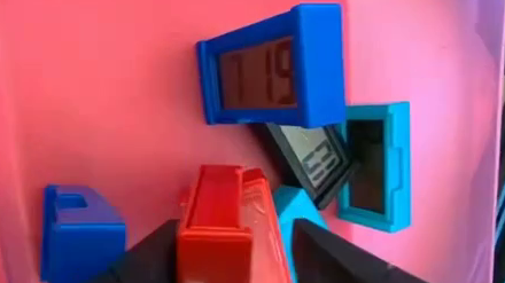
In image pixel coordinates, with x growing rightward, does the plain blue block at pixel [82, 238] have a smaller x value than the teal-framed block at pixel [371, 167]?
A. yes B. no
A

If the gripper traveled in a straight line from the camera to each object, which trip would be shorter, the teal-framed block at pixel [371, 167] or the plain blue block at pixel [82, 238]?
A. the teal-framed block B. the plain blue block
B

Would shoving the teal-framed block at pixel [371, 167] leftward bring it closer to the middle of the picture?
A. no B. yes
B

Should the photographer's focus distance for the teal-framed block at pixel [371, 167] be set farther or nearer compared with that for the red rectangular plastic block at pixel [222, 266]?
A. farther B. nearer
A

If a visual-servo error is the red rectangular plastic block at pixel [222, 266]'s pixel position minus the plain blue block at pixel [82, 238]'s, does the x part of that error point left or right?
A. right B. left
A

